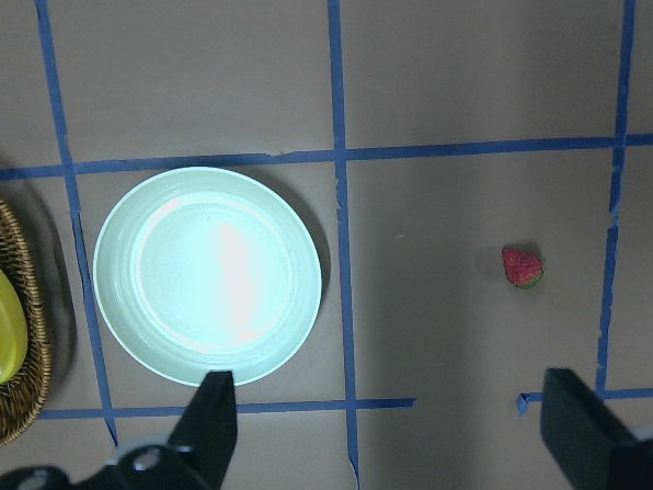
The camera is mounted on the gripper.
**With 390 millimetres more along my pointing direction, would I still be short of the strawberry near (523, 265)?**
No

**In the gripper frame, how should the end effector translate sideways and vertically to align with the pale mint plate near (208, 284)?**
To center the pale mint plate near (208, 284) on the tool axis, the gripper moves 146 millimetres to the left and 45 millimetres down.

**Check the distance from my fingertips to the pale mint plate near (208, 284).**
Around 333 millimetres to the pale mint plate near (208, 284).

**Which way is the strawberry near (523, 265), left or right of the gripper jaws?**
The strawberry near (523, 265)? right.

